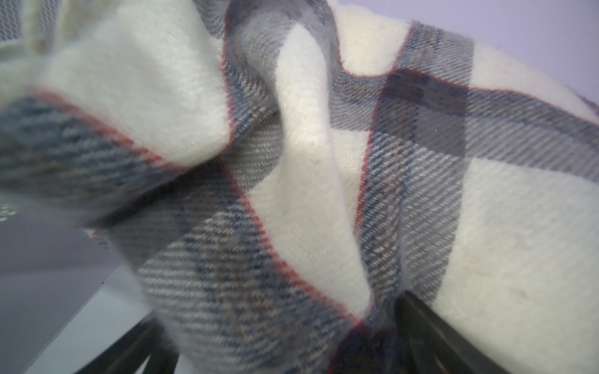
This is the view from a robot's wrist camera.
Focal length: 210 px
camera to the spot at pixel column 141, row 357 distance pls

0.067 m

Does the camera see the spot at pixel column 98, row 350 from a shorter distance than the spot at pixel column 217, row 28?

no

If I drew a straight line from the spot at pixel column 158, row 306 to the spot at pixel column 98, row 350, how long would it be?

0.169 m

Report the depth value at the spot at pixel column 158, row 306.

0.074 m

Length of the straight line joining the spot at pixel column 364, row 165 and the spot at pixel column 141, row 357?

0.102 m

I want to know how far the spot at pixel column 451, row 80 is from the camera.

0.102 m

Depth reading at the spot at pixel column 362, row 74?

0.108 m

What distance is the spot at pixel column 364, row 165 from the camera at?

0.091 m

